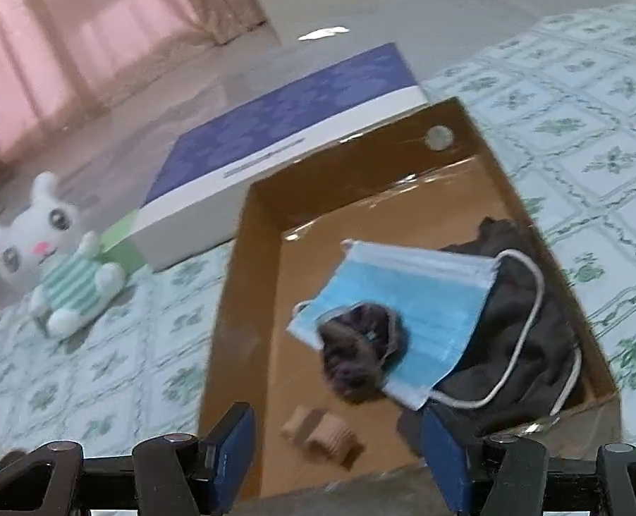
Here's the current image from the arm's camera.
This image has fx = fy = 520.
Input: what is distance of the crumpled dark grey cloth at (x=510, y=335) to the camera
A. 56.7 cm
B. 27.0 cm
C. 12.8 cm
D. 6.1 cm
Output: B
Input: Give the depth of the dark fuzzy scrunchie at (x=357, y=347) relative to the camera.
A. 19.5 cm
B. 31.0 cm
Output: B
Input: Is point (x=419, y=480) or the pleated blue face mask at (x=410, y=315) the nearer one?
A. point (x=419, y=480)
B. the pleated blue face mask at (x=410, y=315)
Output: A
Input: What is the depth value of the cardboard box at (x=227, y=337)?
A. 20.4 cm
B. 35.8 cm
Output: B
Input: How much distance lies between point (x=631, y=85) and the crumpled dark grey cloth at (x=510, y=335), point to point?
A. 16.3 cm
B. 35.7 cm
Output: B
